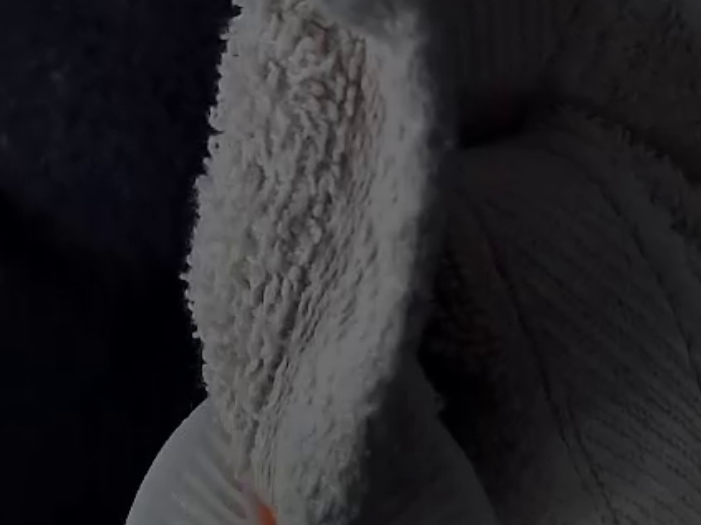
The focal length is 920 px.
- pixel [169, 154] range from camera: 11.0 in.
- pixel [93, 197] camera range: 11.9 in.
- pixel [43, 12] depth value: 13.2 in.
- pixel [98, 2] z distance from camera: 12.3 in.
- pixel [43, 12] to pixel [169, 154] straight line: 4.3 in.
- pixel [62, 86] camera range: 12.6 in.
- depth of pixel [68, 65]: 12.6 in.
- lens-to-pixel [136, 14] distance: 11.8 in.
